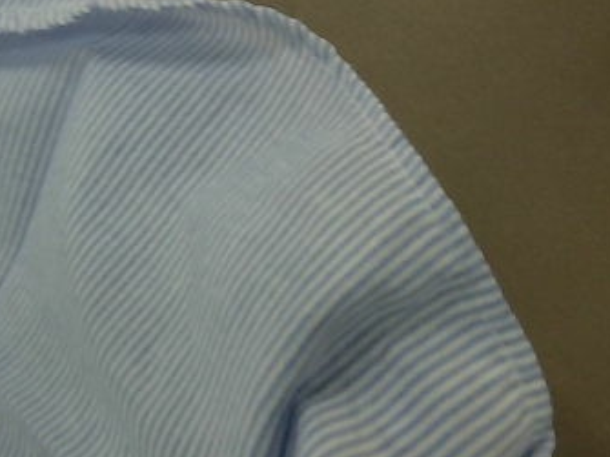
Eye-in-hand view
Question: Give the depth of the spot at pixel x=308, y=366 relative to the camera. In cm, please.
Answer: Approx. 16.5 centimetres

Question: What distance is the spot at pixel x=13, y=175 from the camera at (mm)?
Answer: Approx. 209 millimetres

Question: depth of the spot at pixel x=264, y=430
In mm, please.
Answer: Approx. 166 millimetres

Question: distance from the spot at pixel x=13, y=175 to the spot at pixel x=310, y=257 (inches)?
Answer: Approx. 3.5 inches

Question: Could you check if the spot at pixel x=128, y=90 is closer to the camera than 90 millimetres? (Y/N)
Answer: N

